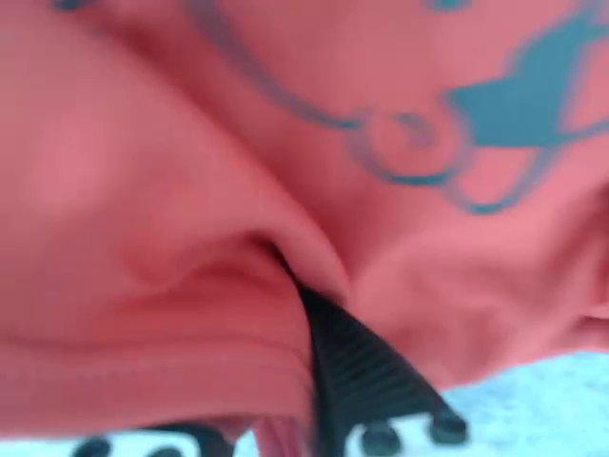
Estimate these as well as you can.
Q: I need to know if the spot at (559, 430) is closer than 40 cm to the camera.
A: Yes
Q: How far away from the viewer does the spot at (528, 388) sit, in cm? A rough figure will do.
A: I'd estimate 16 cm.
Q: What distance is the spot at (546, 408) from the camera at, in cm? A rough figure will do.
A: It's roughly 17 cm from the lens.
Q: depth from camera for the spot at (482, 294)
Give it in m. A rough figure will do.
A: The camera is 0.12 m from the spot at (482, 294).
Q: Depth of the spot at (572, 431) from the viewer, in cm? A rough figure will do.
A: Somewhere near 18 cm.
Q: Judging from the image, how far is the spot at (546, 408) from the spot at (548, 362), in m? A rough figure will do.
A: ~0.03 m
